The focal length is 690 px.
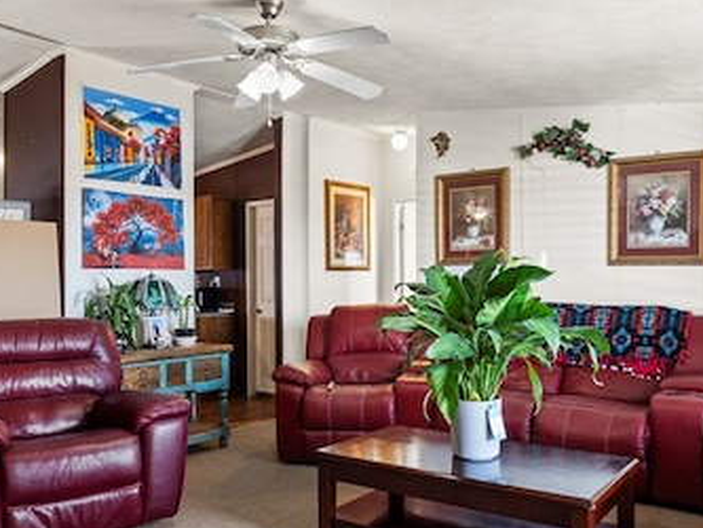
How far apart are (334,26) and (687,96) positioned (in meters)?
2.43

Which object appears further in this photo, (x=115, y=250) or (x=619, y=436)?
(x=115, y=250)

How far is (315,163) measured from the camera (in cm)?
620

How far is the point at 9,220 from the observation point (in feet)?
14.0

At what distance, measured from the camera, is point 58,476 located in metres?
2.93

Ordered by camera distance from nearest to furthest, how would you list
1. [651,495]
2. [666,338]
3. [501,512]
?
[501,512] < [651,495] < [666,338]

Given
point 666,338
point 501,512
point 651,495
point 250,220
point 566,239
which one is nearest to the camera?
point 501,512

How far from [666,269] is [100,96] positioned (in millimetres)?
3963

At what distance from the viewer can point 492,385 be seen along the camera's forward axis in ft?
9.31

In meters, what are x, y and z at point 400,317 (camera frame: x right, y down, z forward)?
(0.21, 0.23, 2.94)

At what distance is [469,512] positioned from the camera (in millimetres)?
3052

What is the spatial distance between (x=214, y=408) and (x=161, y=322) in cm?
164

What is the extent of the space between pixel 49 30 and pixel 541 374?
3.64 metres

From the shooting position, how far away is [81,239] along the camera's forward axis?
14.9ft

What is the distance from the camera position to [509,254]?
17.3 ft

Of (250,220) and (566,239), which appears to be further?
(250,220)

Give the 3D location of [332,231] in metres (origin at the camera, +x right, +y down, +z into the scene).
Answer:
(-0.17, -0.29, 6.33)

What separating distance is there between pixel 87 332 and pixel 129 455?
887 millimetres

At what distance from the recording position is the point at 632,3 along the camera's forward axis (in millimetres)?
3076

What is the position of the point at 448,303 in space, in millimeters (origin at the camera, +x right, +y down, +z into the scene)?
(405, 164, 2879)

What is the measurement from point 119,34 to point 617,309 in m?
3.51

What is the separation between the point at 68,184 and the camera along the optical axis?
4467 mm
